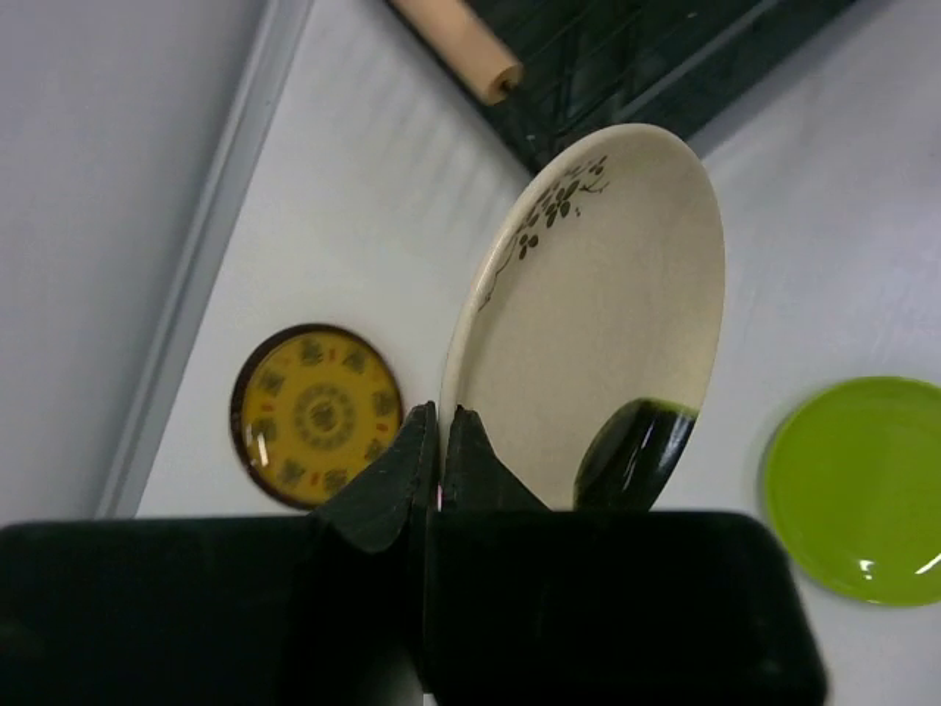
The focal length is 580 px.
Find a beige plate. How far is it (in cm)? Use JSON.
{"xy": [593, 312], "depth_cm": 18.5}
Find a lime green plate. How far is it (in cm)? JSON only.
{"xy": [854, 462], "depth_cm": 39.0}
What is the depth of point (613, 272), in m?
0.185
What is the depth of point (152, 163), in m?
0.485
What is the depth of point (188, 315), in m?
0.517
